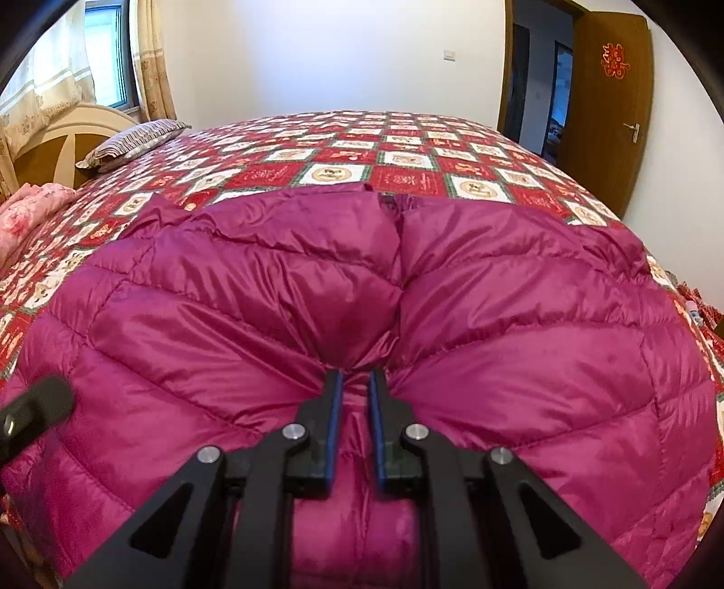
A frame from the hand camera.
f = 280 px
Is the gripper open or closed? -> Nearly closed, with a narrow gap
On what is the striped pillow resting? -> The striped pillow is resting on the bed, near the headboard.
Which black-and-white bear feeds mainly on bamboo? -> The giant panda
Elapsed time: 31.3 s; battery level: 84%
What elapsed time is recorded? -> The recorded elapsed time is 31.3 s.
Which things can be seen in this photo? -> The photo shows a shiny magenta quilted item, a bed with a patterned cover, a pillow, a headboard, curtains, a window, a wooden door and a gripper.
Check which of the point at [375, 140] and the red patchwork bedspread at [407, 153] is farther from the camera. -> the point at [375, 140]
